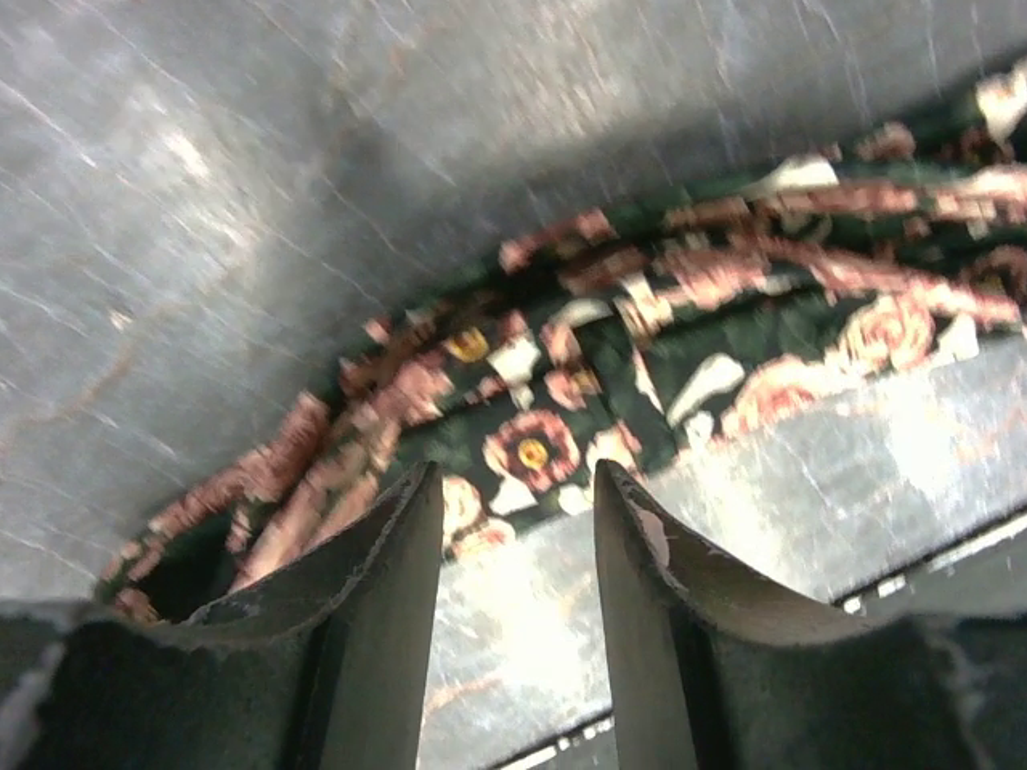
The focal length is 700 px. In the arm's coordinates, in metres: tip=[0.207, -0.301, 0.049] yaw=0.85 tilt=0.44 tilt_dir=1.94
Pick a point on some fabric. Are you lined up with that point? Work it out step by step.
Fabric: pixel (647, 329)
Going straight down, the gripper lands at: (490, 407)
Error right in the picture ≈ 0.039 m
Error up in the picture ≈ 0.018 m
Picture right, in the arm's axes = (cos(yaw), sin(yaw)) = (cos(0.85), sin(0.85)) = (0.660, 0.751)
Picture up, in the arm's axes = (-sin(yaw), cos(yaw)) = (-0.751, 0.660)
Move = error right * picture right + error up * picture up = 0.039 * (0.660, 0.751) + 0.018 * (-0.751, 0.660) = (0.012, 0.041) m
Goal = tip + move = (0.207, -0.301) + (0.012, 0.041) = (0.219, -0.260) m
Length of the move = sqrt(0.012^2 + 0.041^2) = 0.043 m
Lined up (within 0.02 m)? 0.043 >= 0.02, so no
